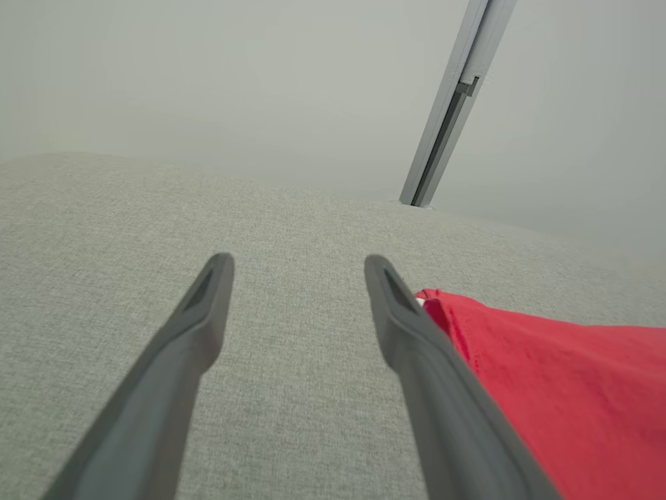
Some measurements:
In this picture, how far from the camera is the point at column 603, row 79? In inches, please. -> 25.3 in
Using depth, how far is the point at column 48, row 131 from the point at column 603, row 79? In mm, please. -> 1089 mm
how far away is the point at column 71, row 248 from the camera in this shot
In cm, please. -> 24.8 cm
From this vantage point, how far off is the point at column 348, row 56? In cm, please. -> 60.6 cm
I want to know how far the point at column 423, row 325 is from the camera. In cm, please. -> 7.9 cm
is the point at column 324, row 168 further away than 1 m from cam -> no
